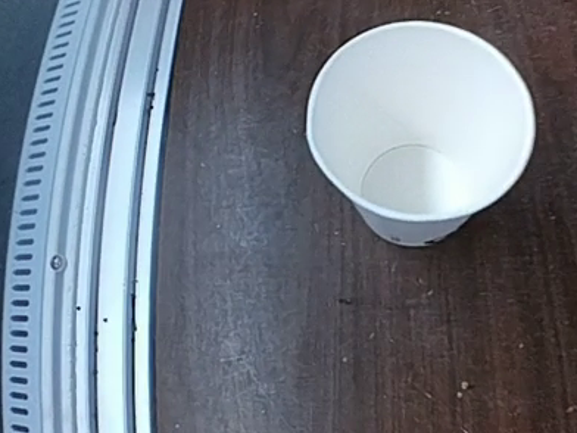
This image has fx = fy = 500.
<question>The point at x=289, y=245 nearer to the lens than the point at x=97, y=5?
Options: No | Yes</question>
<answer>Yes</answer>
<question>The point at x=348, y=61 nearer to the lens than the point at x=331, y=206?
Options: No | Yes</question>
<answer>Yes</answer>
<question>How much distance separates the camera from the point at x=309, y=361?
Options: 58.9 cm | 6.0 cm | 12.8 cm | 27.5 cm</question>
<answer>27.5 cm</answer>
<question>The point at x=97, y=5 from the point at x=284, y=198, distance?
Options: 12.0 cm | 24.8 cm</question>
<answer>24.8 cm</answer>
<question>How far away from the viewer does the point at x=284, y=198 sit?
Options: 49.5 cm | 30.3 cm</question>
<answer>30.3 cm</answer>
